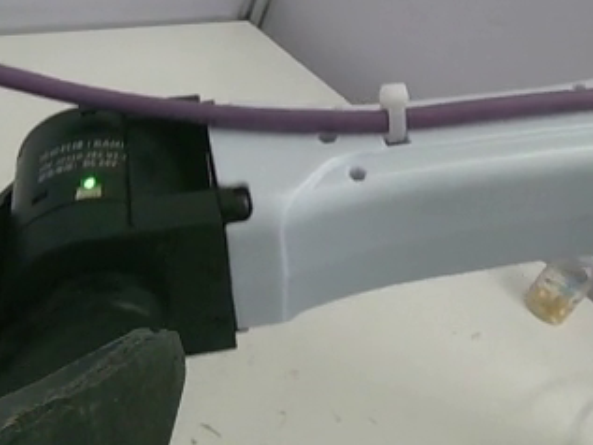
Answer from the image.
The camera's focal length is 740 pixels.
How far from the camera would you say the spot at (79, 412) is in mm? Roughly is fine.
Roughly 108 mm from the viewpoint.

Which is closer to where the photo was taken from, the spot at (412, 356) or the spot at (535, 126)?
The spot at (535, 126) is closest.

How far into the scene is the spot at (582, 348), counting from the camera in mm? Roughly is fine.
About 719 mm.

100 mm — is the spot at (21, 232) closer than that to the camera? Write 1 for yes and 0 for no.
0

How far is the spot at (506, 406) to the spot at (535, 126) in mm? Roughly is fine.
They're about 427 mm apart.

